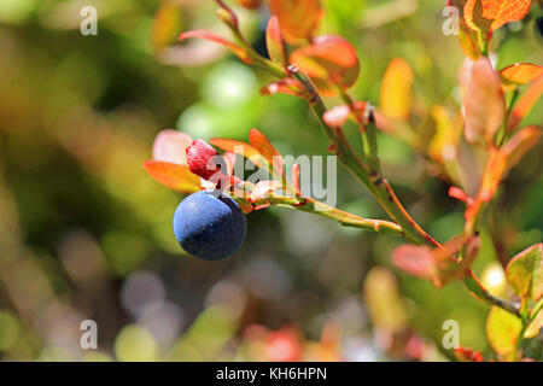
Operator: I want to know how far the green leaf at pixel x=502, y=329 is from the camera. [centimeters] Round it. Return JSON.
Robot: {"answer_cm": 10}
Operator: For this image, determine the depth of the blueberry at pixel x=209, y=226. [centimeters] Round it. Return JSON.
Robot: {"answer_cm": 9}
